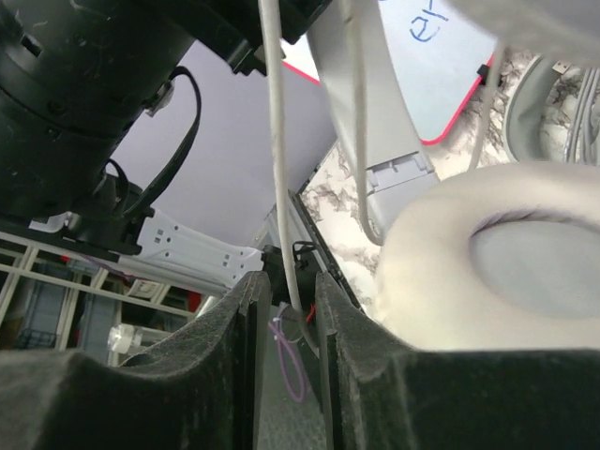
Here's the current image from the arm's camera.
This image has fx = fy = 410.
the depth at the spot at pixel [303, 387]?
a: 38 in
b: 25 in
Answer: b
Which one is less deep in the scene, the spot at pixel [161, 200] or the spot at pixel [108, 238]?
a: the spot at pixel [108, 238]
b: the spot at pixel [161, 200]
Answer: a
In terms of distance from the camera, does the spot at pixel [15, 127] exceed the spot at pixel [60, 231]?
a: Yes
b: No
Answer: b
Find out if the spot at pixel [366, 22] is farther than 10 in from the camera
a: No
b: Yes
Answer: a
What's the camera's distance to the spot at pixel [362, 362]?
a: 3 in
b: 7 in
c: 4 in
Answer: a
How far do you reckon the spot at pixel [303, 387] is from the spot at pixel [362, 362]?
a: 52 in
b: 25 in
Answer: b
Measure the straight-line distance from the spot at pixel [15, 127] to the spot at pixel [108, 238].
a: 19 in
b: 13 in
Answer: b
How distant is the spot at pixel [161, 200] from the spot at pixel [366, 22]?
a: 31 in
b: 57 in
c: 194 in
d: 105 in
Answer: a
